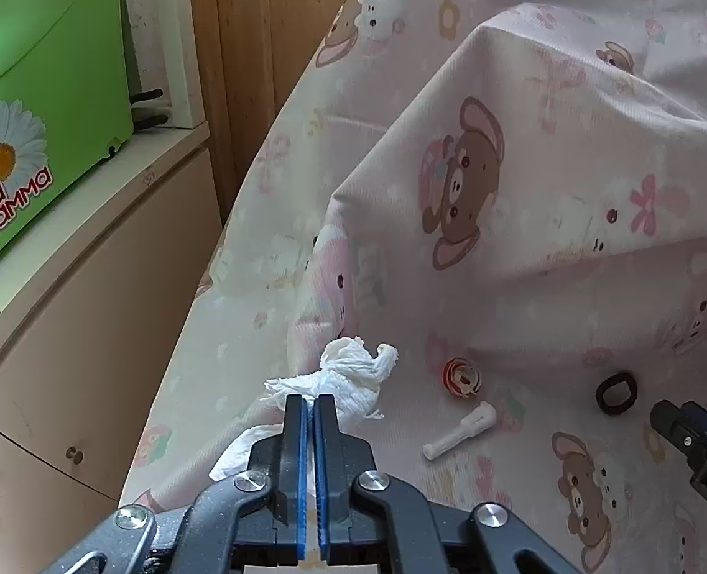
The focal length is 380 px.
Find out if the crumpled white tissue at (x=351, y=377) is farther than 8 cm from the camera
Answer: yes
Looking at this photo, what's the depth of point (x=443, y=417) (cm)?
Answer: 22.2
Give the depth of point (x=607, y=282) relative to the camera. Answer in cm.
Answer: 19.4
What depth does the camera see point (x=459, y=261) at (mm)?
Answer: 229
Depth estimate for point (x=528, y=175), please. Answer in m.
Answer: 0.190
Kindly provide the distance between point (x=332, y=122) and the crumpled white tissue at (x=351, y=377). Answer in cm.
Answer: 17.4
